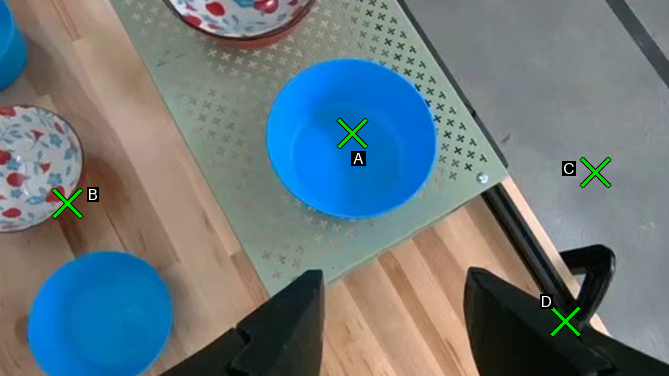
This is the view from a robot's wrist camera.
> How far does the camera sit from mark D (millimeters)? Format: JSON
{"value_mm": 73}
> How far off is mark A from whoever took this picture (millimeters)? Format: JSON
{"value_mm": 360}
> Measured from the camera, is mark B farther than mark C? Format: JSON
{"value": false}
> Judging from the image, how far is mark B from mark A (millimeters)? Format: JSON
{"value_mm": 274}
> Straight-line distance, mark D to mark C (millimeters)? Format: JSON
{"value_mm": 1653}
